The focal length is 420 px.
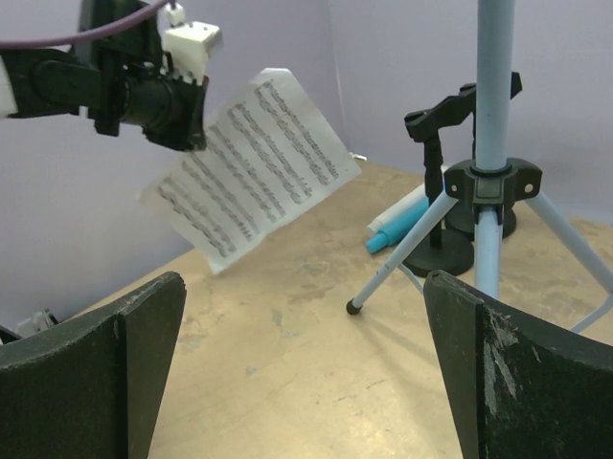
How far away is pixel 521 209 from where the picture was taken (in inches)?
27.06

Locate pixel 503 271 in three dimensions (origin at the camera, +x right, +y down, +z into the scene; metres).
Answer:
(0.275, 0.058, 0.577)

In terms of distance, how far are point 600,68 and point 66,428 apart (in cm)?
70.6

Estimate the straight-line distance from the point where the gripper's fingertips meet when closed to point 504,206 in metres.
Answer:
0.18

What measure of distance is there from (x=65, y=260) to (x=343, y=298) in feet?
1.58

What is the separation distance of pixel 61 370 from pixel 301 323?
511mm

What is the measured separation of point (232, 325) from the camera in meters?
0.60

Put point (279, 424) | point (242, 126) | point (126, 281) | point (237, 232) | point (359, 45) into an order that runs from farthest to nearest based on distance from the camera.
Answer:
point (359, 45)
point (126, 281)
point (237, 232)
point (242, 126)
point (279, 424)

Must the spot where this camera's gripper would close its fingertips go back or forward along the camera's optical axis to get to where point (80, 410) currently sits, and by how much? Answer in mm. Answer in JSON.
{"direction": "back", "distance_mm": 67}

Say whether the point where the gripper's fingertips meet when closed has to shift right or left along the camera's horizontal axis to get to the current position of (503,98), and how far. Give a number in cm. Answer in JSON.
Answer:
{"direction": "right", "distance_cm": 11.9}

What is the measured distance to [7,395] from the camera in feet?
0.20

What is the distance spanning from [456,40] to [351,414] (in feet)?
2.02

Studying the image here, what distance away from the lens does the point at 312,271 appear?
66.7 cm

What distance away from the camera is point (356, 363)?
0.50m

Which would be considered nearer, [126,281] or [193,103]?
[193,103]

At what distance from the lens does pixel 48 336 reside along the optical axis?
0.09m

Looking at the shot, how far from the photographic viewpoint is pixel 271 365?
523 millimetres

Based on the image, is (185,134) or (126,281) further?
(126,281)

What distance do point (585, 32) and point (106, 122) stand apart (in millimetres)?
614

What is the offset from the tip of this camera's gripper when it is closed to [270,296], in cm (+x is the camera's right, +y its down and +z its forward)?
(-5.4, 8.6, 48.6)

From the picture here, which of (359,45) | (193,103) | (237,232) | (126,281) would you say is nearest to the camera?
(193,103)

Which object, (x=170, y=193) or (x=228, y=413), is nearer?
(x=228, y=413)

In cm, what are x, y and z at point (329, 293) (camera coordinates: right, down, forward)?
(3.5, 9.5, 61.6)

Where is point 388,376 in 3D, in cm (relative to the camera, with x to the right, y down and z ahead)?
(9.4, 16.9, 47.5)

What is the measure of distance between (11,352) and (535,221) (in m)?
0.72

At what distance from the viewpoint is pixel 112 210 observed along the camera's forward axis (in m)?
0.74

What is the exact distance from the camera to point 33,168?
641 millimetres
